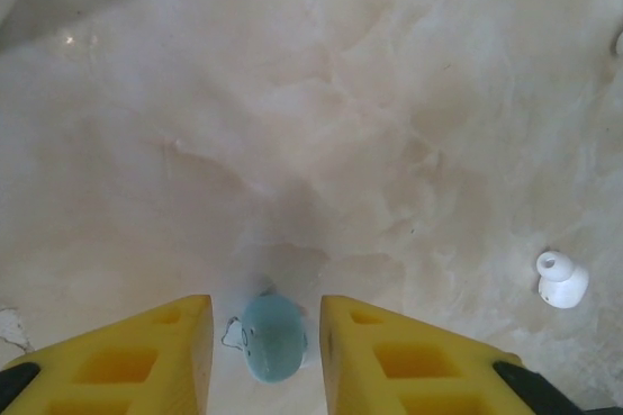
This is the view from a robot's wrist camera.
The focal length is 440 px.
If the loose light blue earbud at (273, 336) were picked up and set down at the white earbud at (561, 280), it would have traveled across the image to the right.
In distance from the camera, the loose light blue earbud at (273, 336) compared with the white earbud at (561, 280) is closer.
